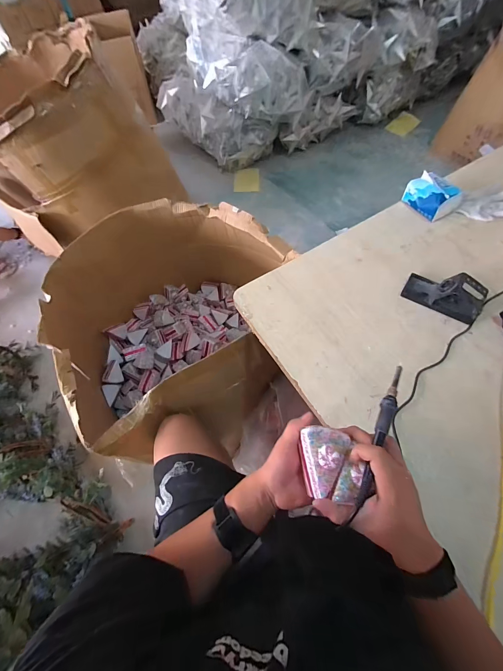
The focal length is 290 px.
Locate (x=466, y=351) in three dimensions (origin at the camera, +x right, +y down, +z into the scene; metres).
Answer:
(0.480, 0.035, 0.642)

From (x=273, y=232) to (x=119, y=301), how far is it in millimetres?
1072

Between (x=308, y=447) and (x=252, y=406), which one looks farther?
(x=252, y=406)

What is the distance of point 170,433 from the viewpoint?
2.274 ft

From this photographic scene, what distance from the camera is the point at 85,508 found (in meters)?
1.10

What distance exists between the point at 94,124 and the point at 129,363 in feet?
3.13

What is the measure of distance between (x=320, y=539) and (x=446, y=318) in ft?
1.80

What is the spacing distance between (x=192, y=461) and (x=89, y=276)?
0.79 m

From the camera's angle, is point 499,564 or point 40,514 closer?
point 499,564

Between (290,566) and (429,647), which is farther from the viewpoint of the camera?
(290,566)

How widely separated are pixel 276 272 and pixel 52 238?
43.64 inches

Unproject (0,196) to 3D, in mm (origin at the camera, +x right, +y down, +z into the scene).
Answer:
(-1236, -688, 1417)

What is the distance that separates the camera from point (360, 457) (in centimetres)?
35.8

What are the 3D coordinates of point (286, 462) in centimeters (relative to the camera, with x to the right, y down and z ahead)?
(4.8, 17.5, 39.8)

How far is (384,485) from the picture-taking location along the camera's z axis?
0.34 metres

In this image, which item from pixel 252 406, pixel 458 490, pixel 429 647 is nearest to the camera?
pixel 429 647

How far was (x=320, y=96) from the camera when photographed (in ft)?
6.56

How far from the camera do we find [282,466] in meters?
0.40

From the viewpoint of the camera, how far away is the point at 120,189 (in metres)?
1.33

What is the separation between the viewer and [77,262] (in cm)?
98.7

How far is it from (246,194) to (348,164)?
2.377 feet

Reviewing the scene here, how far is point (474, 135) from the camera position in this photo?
6.023ft

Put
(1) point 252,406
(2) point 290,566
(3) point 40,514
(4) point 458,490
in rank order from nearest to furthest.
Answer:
(2) point 290,566 → (4) point 458,490 → (1) point 252,406 → (3) point 40,514
